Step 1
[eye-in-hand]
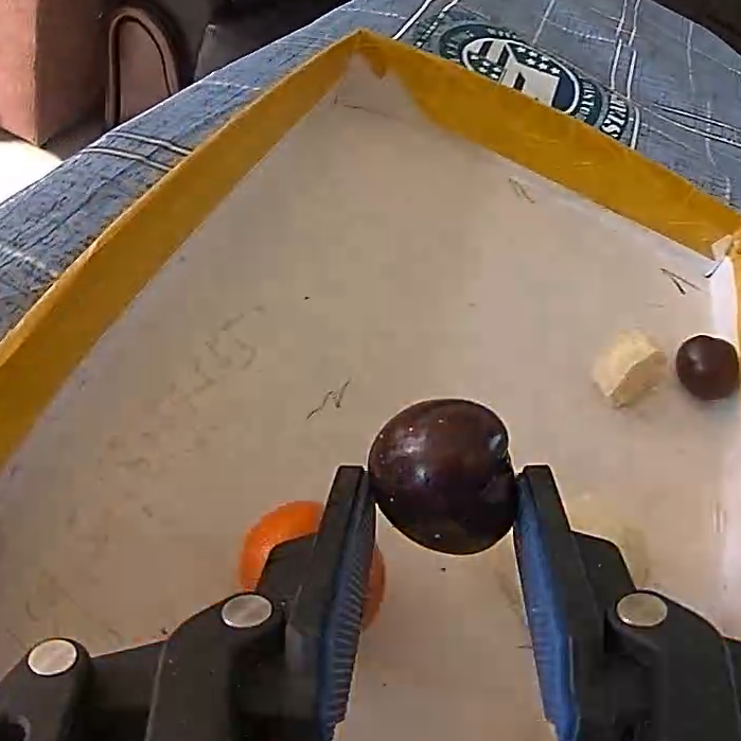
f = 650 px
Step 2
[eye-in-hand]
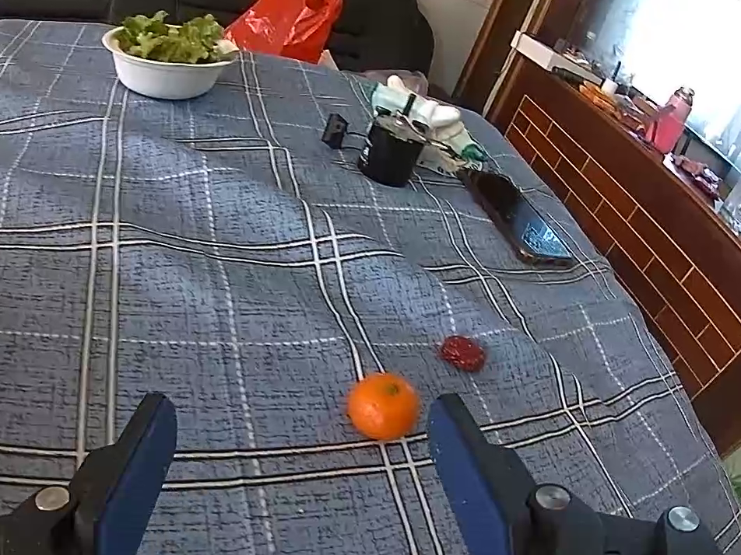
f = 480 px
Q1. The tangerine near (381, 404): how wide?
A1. 3.9cm

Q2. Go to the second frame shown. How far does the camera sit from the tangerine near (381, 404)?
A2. 23.6cm

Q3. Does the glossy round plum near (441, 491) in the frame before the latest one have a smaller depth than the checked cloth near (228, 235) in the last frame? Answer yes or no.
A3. Yes

